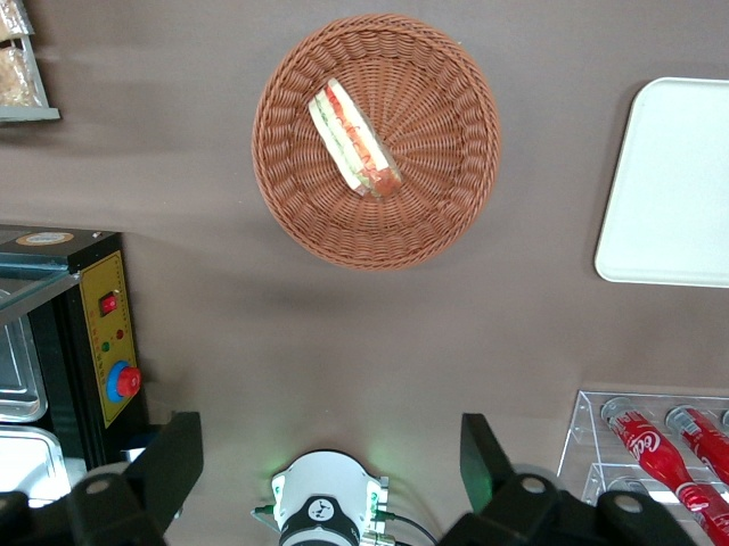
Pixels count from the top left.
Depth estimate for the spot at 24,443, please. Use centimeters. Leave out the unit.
57

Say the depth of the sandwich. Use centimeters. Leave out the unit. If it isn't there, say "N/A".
47

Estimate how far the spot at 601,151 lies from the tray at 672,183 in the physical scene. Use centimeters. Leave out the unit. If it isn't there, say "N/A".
11

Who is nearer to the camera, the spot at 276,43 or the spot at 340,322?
spot at 276,43

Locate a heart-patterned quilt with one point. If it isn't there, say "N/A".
N/A

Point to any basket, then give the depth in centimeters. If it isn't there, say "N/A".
450,171, 57 cm

